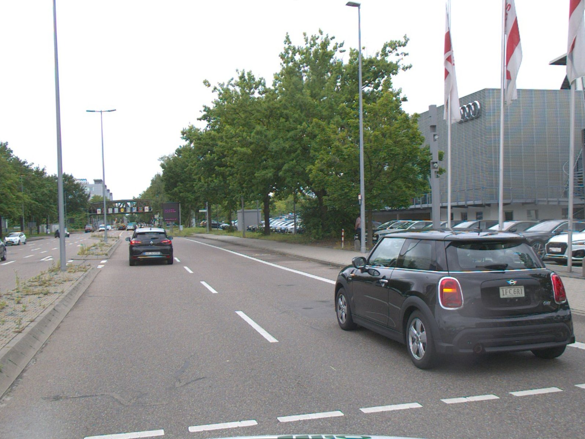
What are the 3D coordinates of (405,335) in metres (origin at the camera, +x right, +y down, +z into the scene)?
(1.30, 1.27, 6.82)

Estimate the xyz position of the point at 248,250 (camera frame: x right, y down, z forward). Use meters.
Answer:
(-2.58, 1.72, 34.28)

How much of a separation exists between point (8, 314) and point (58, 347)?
268 cm

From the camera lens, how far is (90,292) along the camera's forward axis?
14.7 m

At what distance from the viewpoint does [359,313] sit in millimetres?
8196

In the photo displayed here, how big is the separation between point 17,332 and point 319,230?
29.5 metres

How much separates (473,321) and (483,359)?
13.9 inches

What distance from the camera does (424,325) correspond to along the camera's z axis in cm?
585

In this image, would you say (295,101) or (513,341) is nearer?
(513,341)

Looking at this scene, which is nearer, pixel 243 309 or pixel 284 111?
pixel 243 309

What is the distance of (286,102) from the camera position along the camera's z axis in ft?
117

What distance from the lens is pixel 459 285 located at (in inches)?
222

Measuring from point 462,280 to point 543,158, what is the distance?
166 feet

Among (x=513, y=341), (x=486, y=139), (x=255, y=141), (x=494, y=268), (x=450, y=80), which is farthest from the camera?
(x=486, y=139)

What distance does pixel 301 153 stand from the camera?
34683 millimetres

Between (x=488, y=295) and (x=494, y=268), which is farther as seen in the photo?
(x=494, y=268)

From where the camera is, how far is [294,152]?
3781cm

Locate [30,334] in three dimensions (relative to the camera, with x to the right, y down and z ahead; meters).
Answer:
(-3.50, 1.46, 7.91)

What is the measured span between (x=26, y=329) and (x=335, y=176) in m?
25.6

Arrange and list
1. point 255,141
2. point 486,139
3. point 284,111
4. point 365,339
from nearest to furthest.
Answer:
point 365,339
point 255,141
point 284,111
point 486,139

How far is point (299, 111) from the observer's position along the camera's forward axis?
117ft

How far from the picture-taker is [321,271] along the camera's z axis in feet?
63.7

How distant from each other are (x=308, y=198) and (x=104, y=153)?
19036mm
